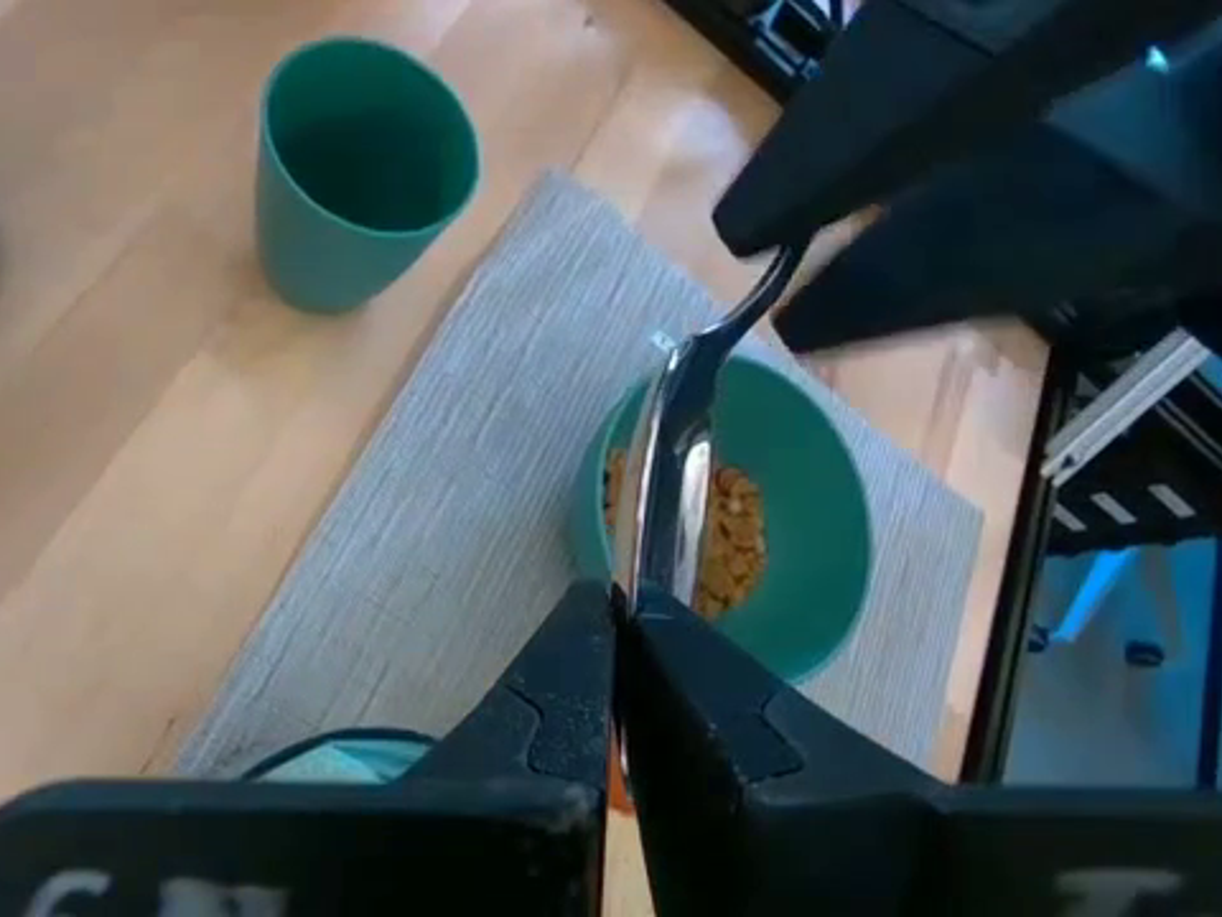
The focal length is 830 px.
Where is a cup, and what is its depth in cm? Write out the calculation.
Position in the image: (367, 143)
Opposite edges: (258, 175), (477, 175)
Apparent size = 477 - 258 = 219 px
True size ≈ 8.0 cm
Depth = focal length × true size / apparent size = 830 × 8.0 / 219 = 30.3 cm
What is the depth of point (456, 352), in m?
0.397
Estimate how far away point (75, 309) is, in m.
0.331
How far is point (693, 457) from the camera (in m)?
0.120
